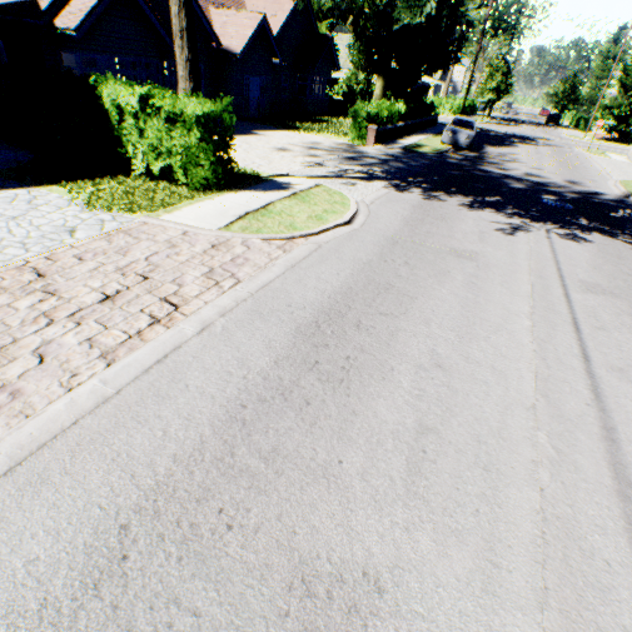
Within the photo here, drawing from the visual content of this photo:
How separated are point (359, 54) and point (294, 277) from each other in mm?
34664

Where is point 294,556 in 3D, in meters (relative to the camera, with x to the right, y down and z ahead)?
(-0.16, 1.87, 3.09)

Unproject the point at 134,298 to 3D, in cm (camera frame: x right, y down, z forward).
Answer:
(-265, -25, 599)

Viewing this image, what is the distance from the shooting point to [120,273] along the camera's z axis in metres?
6.56

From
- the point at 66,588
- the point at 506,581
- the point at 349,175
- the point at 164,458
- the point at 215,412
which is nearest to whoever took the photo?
the point at 66,588

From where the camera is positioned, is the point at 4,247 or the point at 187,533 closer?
the point at 187,533

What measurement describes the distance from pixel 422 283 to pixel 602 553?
5.05 metres

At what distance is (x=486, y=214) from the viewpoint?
12341 millimetres

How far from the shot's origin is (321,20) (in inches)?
1390

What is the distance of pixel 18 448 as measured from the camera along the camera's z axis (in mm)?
3670

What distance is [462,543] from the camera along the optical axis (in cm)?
329

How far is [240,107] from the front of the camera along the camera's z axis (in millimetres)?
24761

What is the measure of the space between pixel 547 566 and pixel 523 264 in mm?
7286

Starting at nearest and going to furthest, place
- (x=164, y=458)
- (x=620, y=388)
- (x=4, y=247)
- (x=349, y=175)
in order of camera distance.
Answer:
(x=164, y=458) → (x=620, y=388) → (x=4, y=247) → (x=349, y=175)

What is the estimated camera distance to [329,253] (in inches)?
328

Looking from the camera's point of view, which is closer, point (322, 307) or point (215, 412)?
point (215, 412)

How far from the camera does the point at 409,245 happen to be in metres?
9.26

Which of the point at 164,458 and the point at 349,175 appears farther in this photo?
the point at 349,175

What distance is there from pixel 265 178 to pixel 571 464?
11299mm

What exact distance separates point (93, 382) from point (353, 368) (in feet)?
9.84

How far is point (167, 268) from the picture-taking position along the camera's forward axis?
22.7ft

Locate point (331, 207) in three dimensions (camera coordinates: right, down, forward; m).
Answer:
(0.42, -2.93, 10.87)

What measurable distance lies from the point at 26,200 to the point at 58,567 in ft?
28.7
